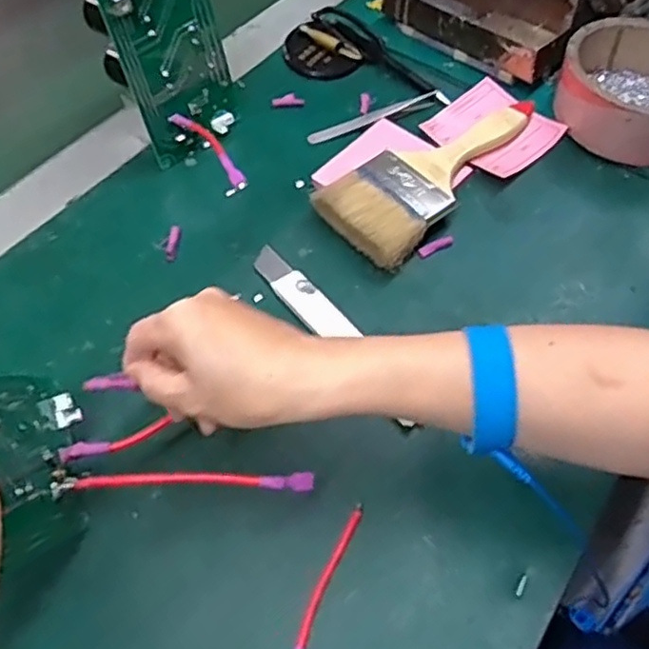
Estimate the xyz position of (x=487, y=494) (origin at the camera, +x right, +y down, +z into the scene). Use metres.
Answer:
(0.087, 0.088, 0.385)

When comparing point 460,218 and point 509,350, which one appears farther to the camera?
point 460,218

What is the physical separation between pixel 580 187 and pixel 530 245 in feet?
0.23

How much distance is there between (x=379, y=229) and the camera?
1.493 feet

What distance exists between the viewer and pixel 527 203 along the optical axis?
1.622ft

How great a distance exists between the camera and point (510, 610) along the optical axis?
0.36 m

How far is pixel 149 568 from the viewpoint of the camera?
0.38 m

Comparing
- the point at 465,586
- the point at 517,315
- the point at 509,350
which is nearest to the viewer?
the point at 509,350

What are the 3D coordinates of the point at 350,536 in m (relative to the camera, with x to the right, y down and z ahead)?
(0.014, 0.105, 0.379)

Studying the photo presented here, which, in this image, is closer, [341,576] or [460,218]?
[341,576]

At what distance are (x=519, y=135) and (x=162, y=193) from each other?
0.27 meters

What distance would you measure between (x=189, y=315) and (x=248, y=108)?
0.895ft

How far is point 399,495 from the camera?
0.39 m

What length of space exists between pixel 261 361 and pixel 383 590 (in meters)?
0.14

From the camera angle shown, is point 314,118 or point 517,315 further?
point 314,118

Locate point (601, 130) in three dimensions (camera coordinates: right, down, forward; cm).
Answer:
(20.7, -14.4, 49.9)

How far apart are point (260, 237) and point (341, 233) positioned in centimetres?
5.6

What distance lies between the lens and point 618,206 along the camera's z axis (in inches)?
19.27

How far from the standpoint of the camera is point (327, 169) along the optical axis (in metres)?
0.50

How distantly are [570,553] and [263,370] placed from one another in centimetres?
18.3

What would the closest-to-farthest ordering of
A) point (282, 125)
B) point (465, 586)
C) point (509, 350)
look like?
1. point (509, 350)
2. point (465, 586)
3. point (282, 125)

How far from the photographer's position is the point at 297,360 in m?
0.33

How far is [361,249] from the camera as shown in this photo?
46.6 centimetres
